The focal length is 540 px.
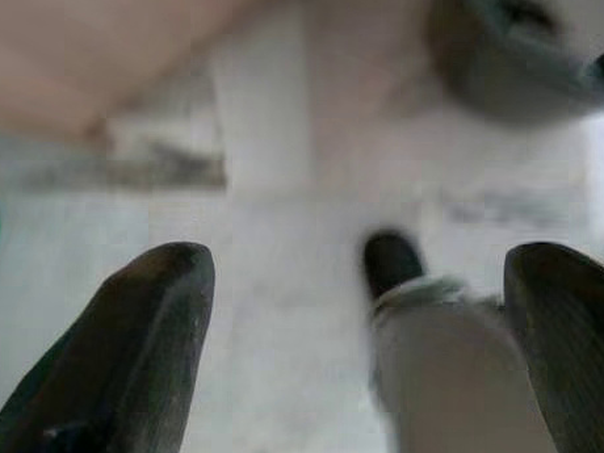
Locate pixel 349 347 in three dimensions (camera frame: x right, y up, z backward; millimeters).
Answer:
(58, -147, -646)

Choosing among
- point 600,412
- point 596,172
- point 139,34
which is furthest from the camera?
point 596,172

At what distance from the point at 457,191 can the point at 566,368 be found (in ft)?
1.88

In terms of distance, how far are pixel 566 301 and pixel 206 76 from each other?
2.099ft

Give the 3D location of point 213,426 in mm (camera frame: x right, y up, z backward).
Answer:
(-111, -250, -670)

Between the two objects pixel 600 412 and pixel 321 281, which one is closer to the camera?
pixel 600 412

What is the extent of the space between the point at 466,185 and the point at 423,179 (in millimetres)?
52

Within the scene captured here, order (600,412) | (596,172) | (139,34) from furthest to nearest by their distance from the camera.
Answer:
(596,172) → (139,34) → (600,412)

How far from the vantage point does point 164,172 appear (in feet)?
2.22

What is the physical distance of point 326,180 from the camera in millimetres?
649

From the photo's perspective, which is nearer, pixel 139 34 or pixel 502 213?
pixel 139 34

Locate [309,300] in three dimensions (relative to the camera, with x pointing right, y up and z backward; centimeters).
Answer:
(0.9, -9.0, -65.3)

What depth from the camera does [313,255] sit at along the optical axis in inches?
25.69

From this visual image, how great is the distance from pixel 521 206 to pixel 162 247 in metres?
0.60

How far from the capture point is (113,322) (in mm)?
68

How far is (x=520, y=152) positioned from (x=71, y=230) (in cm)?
57.0

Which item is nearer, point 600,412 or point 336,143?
point 600,412

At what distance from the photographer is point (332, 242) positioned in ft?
2.13

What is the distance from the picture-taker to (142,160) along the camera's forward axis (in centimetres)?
67.9

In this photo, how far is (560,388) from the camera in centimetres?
8.0

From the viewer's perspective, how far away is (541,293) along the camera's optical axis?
0.09 meters

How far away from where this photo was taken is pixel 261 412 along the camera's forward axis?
2.171ft

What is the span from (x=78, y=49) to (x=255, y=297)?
1.130 ft
